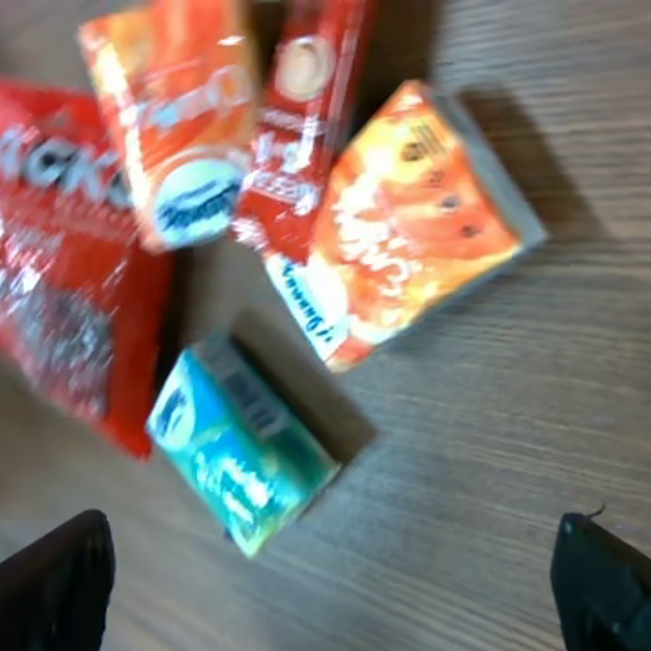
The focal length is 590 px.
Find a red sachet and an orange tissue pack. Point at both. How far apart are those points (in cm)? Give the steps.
Red sachet: at (301, 109), depth ≈ 16.3 cm
Orange tissue pack: at (415, 228), depth ≈ 14.9 cm
Gap in the image plane ≈ 4.6 cm
Depth gap = 16.3 - 14.9 = 1.4 cm
Total distance = √(gap in the image plane² + depth gap²) = √(4.6² + 1.4²) = 4.8 cm
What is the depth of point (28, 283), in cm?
22.8
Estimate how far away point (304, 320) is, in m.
0.18
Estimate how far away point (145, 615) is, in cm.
35.6
